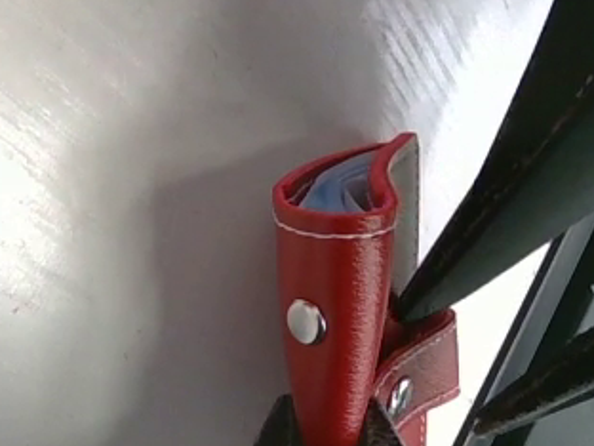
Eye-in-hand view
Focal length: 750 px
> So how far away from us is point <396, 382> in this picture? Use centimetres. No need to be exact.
15
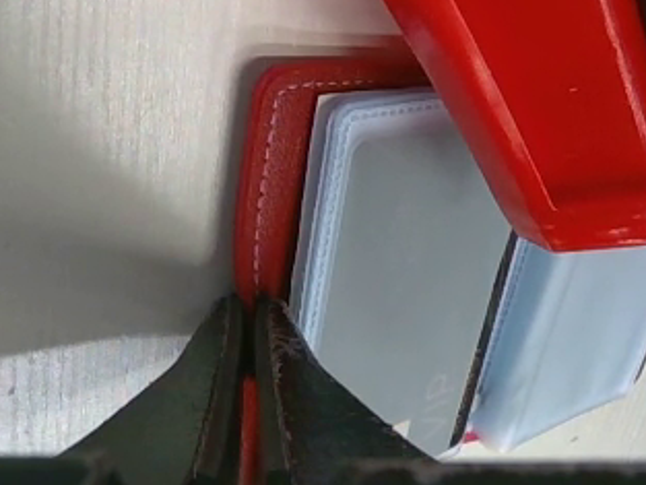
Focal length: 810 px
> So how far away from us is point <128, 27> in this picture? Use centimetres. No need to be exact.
11
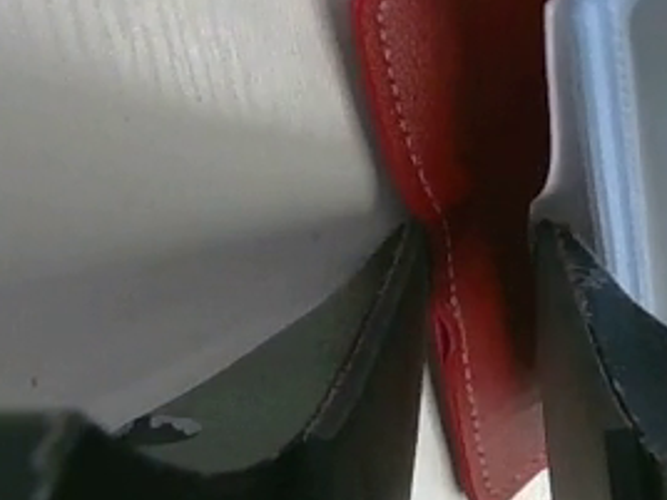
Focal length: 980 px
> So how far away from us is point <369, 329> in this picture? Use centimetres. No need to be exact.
10
